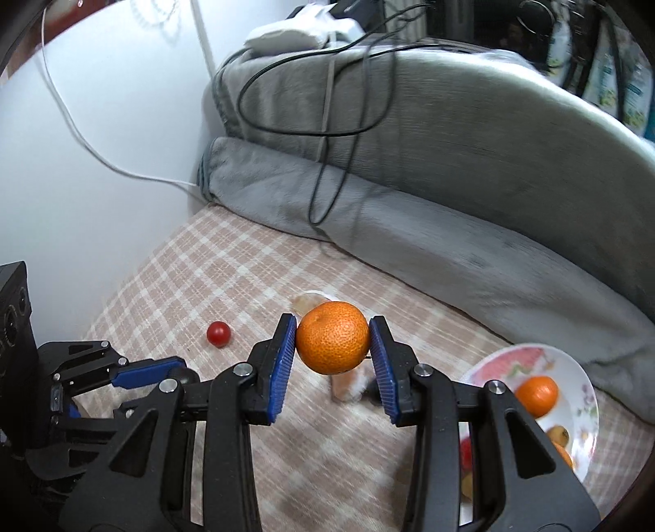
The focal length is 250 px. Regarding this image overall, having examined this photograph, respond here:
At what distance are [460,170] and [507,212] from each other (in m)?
0.06

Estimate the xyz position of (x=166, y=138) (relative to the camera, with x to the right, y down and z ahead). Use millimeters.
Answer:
(-245, -181, 292)

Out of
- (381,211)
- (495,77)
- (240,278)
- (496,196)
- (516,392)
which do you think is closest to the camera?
(495,77)

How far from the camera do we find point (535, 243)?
0.530ft

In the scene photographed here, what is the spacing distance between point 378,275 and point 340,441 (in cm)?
16.4

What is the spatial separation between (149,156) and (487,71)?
415mm

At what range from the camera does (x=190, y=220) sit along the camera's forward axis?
0.36 m

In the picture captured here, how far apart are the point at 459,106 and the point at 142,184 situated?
0.41m

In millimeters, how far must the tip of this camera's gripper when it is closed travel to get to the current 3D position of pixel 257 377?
58

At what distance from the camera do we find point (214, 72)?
0.935ft

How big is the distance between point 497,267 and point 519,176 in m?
0.08

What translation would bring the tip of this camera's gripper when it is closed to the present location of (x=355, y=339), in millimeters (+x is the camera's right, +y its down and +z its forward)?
(11, -1, -21)

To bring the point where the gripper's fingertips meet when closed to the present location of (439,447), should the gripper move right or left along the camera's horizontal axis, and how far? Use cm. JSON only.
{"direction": "right", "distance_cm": 2.7}

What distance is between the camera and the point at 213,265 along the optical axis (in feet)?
0.96

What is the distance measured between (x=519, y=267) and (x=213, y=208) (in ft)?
1.36

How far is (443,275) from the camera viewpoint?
204 millimetres

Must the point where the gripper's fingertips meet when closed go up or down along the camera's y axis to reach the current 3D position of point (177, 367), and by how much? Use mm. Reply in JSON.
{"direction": "down", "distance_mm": 39}

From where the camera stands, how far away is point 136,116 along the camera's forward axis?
23.5 centimetres

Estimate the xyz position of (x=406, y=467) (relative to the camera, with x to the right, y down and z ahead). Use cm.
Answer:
(6.0, 16.1, 13.9)

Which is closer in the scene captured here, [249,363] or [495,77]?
[249,363]

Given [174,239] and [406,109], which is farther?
[174,239]

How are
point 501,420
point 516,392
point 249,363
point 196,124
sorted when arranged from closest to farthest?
point 501,420, point 249,363, point 516,392, point 196,124

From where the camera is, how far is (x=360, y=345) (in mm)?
109

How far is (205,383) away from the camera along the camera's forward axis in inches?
2.95

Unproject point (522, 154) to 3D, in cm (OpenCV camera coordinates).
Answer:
(14.3, -7.7, 13.4)

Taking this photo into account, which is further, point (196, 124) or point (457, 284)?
point (196, 124)

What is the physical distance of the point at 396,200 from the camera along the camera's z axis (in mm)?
223
